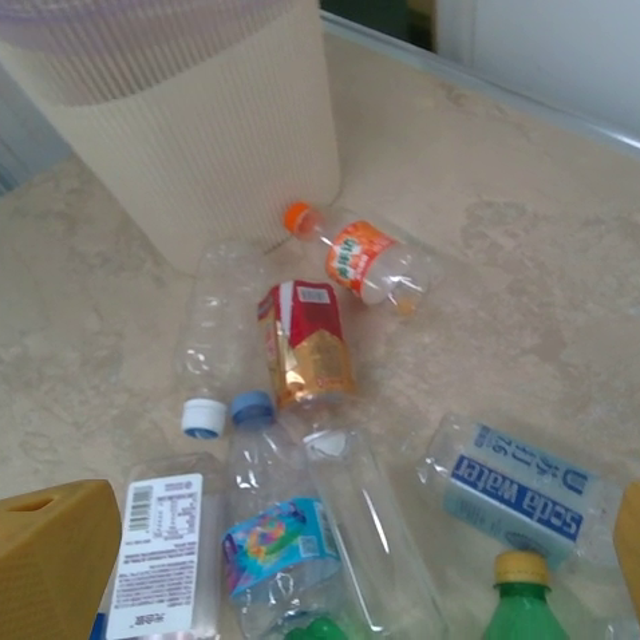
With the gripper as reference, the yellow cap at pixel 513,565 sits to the right.
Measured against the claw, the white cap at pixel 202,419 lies left.
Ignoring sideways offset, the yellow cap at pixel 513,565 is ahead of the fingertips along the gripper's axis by 13.7 cm.
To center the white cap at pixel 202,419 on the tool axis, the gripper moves 11.8 cm left and 16.4 cm down.
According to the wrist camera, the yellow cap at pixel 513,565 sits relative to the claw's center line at 19.1 cm down.
